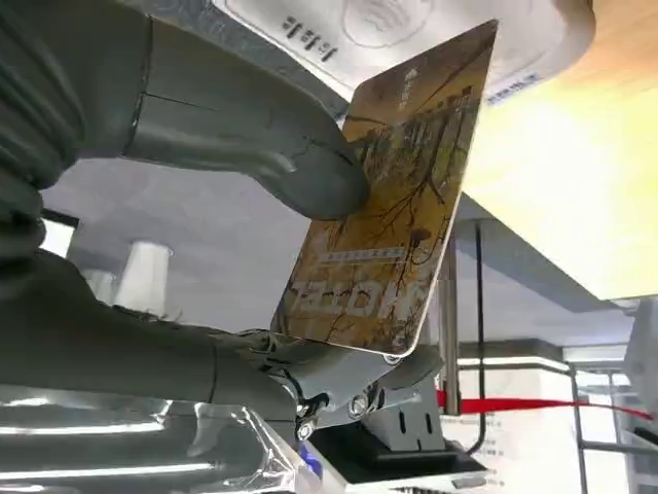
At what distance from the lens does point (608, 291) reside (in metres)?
0.518

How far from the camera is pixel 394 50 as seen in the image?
157 millimetres

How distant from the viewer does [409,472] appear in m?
0.932

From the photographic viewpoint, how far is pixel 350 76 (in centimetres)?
17.1

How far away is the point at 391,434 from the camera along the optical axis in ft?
3.200

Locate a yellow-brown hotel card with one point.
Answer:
[395, 195]
